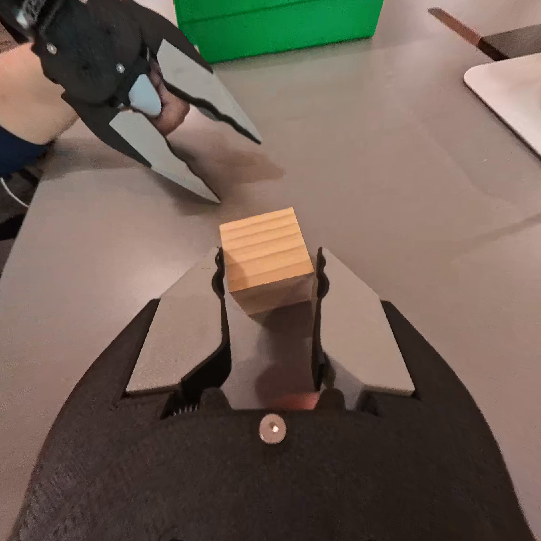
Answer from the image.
**Which of the surface at (26, 336) or the surface at (111, 530) is the shorter distance from the camera?**
The surface at (111, 530).

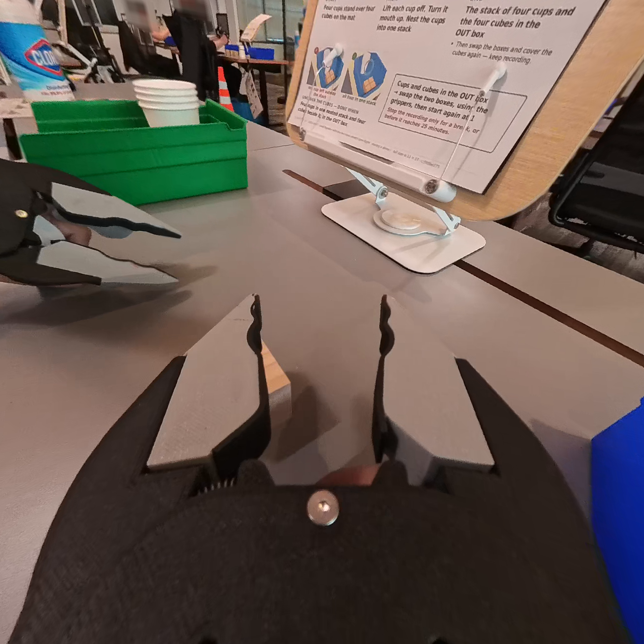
**Which of the surface at (423, 84) or the surface at (578, 229) is the shorter distance from the camera?**
The surface at (423, 84).

